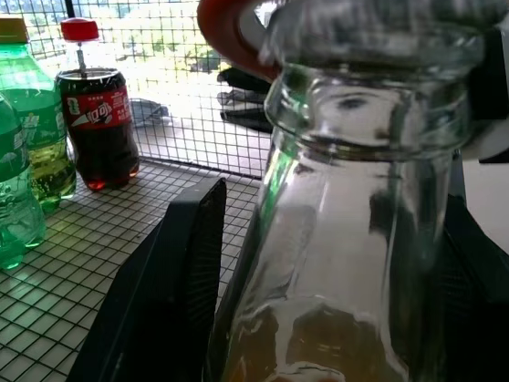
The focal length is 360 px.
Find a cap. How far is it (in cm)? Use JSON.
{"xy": [77, 28], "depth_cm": 30.6}
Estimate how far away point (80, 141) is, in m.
0.330
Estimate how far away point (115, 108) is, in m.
0.332
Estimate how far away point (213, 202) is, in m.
0.083
